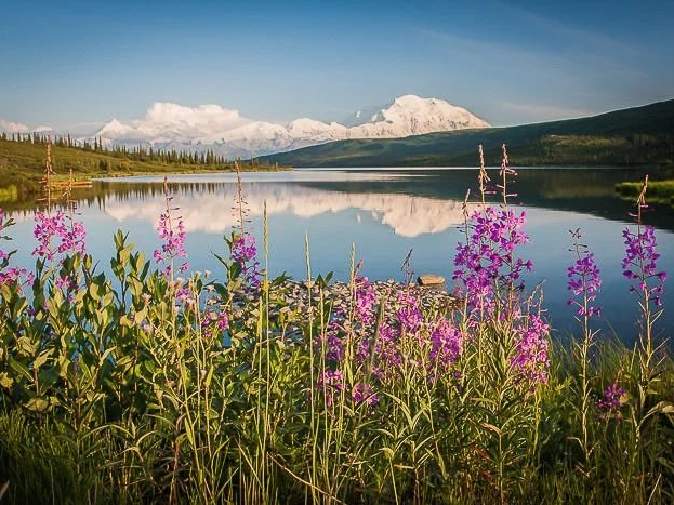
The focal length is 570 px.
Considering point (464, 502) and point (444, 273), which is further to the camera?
point (444, 273)

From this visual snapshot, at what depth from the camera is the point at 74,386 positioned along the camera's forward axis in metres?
4.66

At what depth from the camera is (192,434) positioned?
11.1ft

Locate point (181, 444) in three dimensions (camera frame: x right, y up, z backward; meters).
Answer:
(-1.15, -1.43, -4.23)

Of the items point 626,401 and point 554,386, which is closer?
point 626,401

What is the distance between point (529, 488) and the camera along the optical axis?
412 cm

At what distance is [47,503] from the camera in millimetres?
3821

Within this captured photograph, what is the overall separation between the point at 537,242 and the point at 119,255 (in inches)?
1193

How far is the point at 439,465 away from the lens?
3.89m

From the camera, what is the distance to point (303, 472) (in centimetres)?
418

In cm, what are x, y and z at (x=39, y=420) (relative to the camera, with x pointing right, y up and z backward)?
(-258, -145, -494)

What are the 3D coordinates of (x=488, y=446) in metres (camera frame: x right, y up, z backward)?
(1.08, -1.38, -4.09)

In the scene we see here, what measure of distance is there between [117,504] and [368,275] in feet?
65.0

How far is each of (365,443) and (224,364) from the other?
4.75 ft

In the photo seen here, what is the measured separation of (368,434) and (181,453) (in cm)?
141

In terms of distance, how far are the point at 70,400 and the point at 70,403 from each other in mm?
133

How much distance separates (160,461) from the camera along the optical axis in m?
4.58

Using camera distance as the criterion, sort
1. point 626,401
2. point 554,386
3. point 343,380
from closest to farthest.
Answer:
point 343,380 < point 626,401 < point 554,386

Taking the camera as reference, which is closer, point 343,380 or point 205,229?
point 343,380

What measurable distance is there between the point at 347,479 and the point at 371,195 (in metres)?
71.0

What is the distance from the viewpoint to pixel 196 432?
4.05 m

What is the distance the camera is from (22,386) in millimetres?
5205

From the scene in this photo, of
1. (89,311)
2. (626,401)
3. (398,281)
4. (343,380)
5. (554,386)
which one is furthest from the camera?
(398,281)
